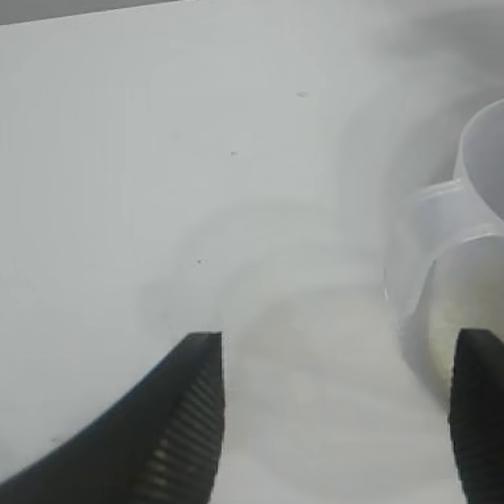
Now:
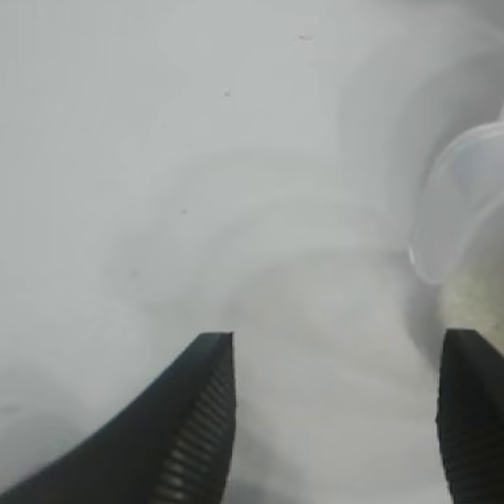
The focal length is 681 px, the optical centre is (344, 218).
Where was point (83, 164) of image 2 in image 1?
[115, 222]
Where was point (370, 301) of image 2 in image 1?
[366, 330]
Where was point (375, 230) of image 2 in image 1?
[371, 266]
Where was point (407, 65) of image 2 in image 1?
[399, 114]
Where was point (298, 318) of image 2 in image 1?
[304, 348]
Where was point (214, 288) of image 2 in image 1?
[230, 325]
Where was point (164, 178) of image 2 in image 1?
[184, 231]
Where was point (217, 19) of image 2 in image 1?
[228, 83]
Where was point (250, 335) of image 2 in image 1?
[261, 365]
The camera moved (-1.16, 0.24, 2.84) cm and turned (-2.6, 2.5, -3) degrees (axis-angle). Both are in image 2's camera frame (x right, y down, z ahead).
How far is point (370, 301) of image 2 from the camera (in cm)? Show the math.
Same point in image 1: (366, 330)
Lens distortion: small
With the camera's turn undone = (366, 330) rotated by (2.6, -2.5, 3) degrees = (331, 299)
Disparity in x = 331 − 370 = -39 px
Pixels from centre = 331 − 344 = -13 px
Depth = (focal length × move right − pixels from centre × move ahead) / disparity = (681 × (-1.16) − (-13) × 2.84) / (-39) = (-789.96 − (-36.92)) / (-39) = -753.04 / (-39) = 19.3 cm
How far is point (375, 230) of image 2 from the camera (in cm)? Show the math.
Same point in image 1: (371, 266)
Lens distortion: small
With the camera's turn undone = (371, 266) rotated by (2.6, -2.5, 3) degrees = (340, 236)
Disparity in x = 340 − 375 = -35 px
Pixels from centre = 340 − 344 = -4 px
Depth = (focal length × move right − pixels from centre × move ahead) / disparity = (681 × (-1.16) − (-4) × 2.84) / (-35) = (-789.96 − (-11.36)) / (-35) = -778.6 / (-35) = 22.2 cm
